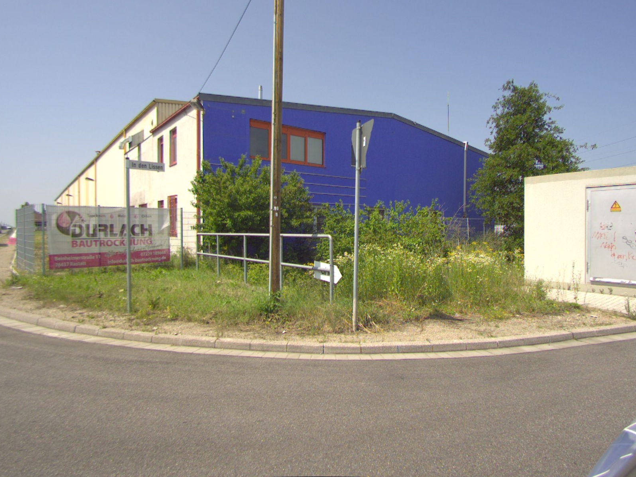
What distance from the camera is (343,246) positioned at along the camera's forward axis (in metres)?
13.4

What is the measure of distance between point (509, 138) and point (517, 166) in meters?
2.17

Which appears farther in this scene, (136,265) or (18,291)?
(136,265)

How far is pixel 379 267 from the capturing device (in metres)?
8.26

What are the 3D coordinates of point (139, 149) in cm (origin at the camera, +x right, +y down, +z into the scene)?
(-1078, -515, 2379)

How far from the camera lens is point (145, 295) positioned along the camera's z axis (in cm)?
749

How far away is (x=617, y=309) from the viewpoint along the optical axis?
768 cm

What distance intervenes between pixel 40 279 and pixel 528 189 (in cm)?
1283

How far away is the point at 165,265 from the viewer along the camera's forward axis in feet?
43.1

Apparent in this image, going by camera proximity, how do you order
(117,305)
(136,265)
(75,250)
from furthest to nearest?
(136,265), (75,250), (117,305)

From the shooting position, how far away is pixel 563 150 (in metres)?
21.6

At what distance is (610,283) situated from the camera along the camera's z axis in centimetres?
929

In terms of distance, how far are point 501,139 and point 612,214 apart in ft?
49.6

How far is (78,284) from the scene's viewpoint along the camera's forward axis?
352 inches

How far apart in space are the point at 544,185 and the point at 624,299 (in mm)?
3334

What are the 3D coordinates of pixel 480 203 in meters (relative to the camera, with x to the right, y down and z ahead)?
(9.97, -2.06, 24.14)

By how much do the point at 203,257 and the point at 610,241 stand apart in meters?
11.6

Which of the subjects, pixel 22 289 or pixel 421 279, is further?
pixel 22 289

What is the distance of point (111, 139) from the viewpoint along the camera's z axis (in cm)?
3107

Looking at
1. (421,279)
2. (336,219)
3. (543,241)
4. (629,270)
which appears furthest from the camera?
(336,219)

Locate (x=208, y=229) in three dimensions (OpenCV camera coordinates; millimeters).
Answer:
(-3739, -307, 13518)

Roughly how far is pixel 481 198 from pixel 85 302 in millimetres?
20481

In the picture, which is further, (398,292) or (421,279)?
(421,279)
